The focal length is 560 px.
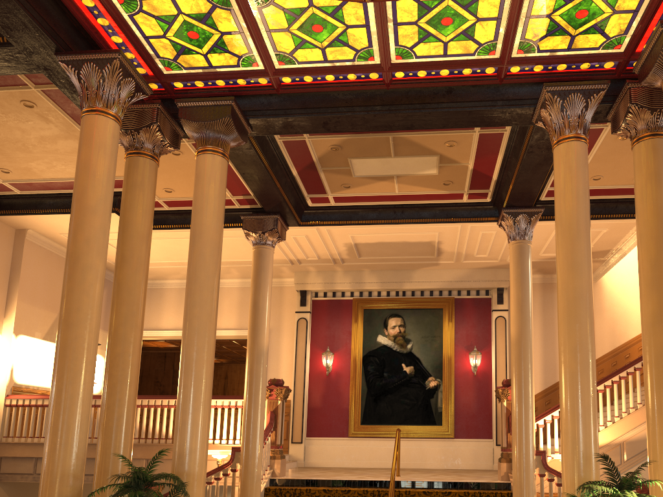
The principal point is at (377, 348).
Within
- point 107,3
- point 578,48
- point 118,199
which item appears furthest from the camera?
point 118,199

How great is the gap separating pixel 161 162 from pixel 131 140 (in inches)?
80.8

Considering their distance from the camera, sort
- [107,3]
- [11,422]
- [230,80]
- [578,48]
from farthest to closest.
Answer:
[11,422]
[230,80]
[578,48]
[107,3]

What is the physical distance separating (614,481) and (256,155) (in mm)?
5806

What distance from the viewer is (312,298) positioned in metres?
14.3

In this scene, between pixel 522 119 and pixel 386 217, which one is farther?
pixel 386 217

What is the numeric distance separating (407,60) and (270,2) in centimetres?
152

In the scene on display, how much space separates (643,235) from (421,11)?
3.11m

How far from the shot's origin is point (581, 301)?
5.60m

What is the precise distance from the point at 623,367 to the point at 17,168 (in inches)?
408

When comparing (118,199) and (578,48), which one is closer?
(578,48)

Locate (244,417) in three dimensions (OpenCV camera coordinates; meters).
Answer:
(-2.08, 1.09, 8.99)

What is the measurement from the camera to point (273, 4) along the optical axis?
5.18 metres

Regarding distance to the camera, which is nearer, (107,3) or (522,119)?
(107,3)

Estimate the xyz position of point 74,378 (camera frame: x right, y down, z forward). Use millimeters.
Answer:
(-2719, 273, 5090)

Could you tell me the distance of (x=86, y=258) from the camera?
5.26 metres

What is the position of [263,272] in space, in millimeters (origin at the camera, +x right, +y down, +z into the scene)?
(-1873, -1270, 9323)

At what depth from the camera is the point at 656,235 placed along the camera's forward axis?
5643 mm

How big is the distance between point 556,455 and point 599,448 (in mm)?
1269

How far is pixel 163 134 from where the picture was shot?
250 inches

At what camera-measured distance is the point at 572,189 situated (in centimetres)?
579

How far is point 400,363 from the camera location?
45.3 ft

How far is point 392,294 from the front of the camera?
14171 mm
